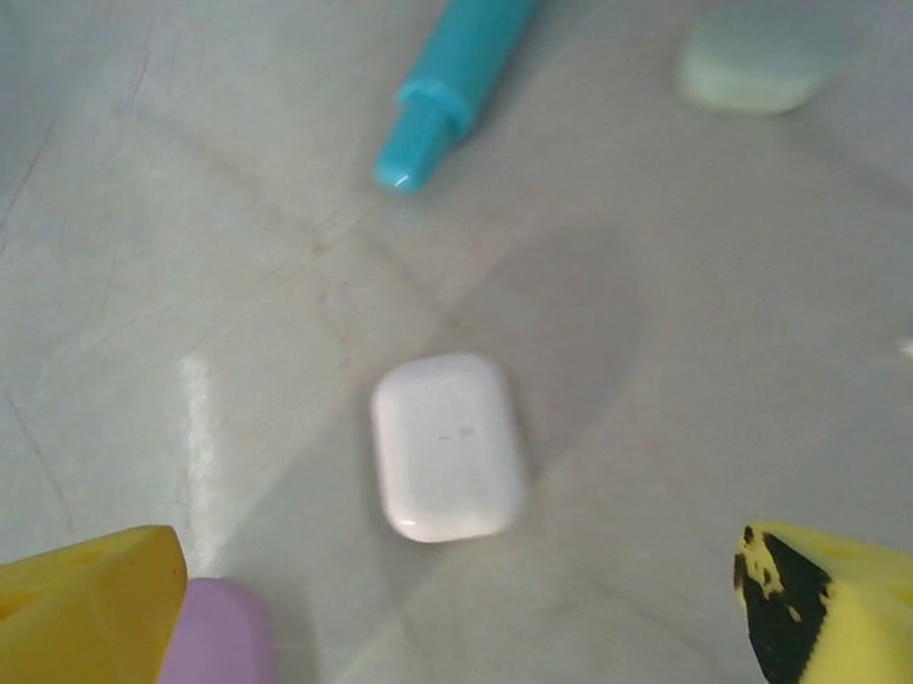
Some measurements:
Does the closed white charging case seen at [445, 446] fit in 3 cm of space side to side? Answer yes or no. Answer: no
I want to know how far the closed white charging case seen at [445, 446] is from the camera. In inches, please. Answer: 7.1 in
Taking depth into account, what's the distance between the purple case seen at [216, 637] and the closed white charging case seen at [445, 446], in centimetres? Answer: 8.6 cm
